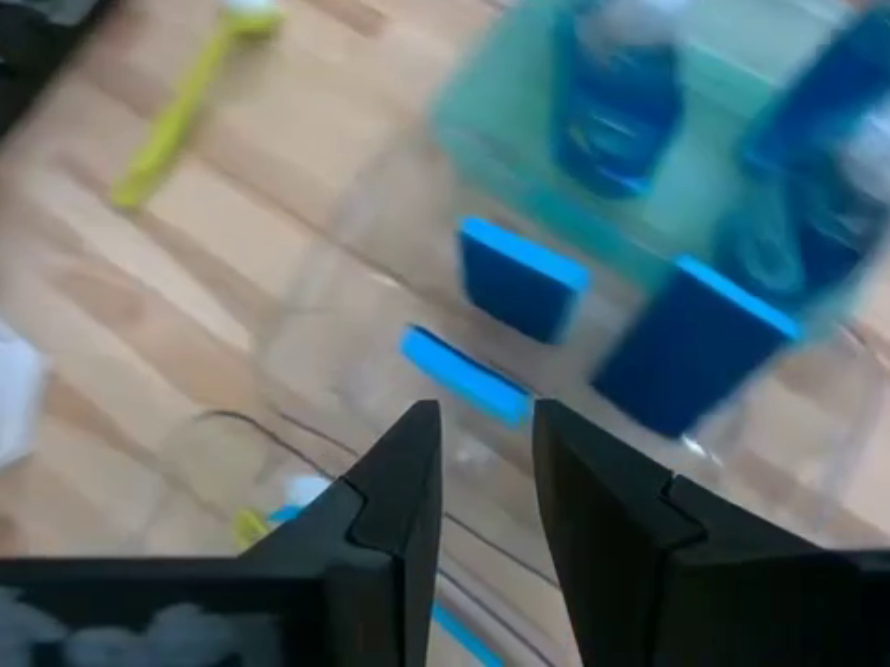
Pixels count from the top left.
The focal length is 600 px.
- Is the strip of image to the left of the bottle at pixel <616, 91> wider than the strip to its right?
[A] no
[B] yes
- B
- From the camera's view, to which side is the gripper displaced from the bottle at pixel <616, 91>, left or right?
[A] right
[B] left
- B
